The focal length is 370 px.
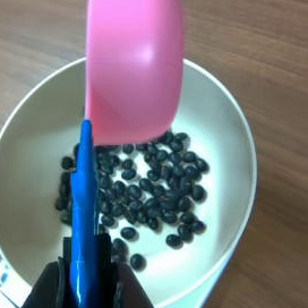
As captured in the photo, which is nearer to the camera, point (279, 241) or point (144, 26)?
point (144, 26)

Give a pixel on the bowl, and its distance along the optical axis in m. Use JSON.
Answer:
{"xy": [3, 170], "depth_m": 0.245}

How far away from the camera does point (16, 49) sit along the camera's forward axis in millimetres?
413

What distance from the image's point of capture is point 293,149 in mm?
307

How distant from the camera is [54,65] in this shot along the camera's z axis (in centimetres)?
39.0

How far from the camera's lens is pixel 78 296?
0.077 m

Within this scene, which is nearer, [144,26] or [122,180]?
[144,26]

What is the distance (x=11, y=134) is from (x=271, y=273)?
0.209 metres

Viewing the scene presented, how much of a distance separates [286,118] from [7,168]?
8.80 inches

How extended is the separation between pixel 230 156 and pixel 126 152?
0.082 meters

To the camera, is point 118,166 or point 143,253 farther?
point 118,166

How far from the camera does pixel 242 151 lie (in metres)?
0.220

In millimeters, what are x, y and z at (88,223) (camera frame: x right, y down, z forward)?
(-16, 17, 86)

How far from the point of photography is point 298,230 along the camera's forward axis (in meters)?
0.286

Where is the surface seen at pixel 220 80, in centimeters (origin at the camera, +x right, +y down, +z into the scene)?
(5.7, -6.5, 34.2)

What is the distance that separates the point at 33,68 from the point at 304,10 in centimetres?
27.2

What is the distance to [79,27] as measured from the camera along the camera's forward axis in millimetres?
401

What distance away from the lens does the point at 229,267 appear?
11.21 inches
